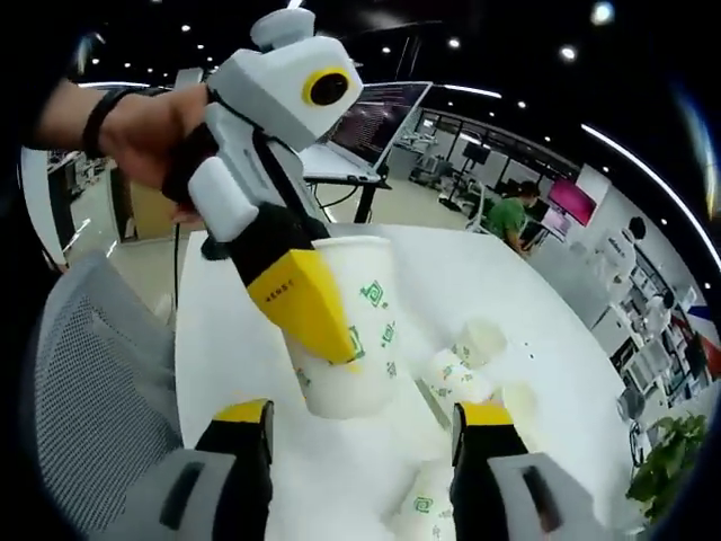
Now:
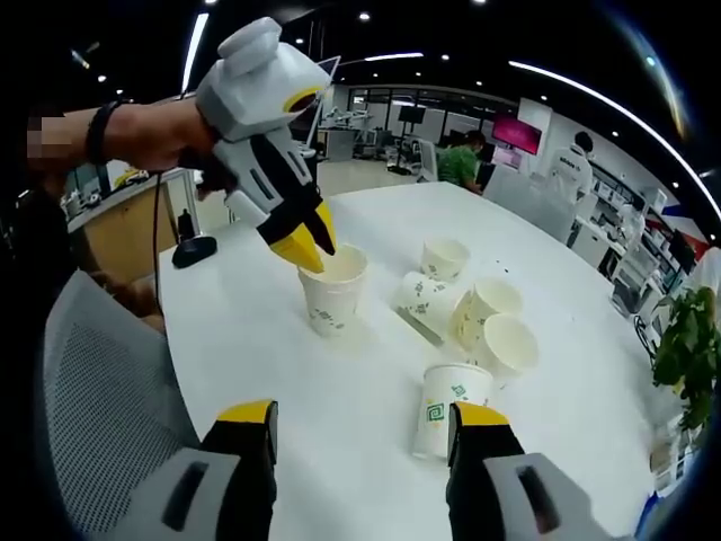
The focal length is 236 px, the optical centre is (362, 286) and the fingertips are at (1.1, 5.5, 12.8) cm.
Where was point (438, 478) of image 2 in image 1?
out of view
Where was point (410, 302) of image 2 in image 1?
[434, 382]
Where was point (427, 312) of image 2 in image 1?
[447, 397]
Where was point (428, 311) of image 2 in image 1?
[448, 397]
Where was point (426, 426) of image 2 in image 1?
[410, 515]
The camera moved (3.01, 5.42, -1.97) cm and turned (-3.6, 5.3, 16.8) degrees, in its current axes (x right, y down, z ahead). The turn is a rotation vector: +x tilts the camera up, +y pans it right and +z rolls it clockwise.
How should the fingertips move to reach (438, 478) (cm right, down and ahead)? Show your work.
Match in image 1: out of view, so can't triangulate
Depth ≈ 16.1 cm
Right of the camera ≈ 7.3 cm
Down from the camera ≈ 18.4 cm
Offset = (right, down, depth) − fingertips = (7.3, 18.4, 16.1) − (1.1, 5.5, 12.8) = (6.2, 12.9, 3.3) cm
Between the fingers? no
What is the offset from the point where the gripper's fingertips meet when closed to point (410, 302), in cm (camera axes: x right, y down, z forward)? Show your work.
Match in image 1: (434, 382)
Lens distortion: too large to triangulate
Depth ≈ 29.8 cm
Right of the camera ≈ 6.2 cm
Down from the camera ≈ 2.1 cm
Offset = (right, down, depth) − fingertips = (6.2, 2.1, 29.8) − (1.1, 5.5, 12.8) = (5.1, -3.4, 17.0) cm
Between the fingers? no
